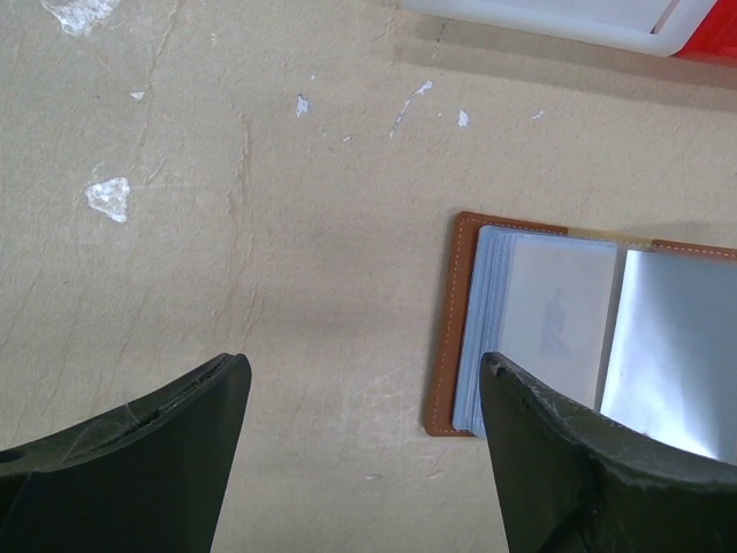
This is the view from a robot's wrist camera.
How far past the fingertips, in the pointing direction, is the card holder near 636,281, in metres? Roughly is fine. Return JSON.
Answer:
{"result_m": 0.07}
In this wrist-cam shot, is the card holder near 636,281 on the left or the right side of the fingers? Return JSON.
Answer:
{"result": "right"}
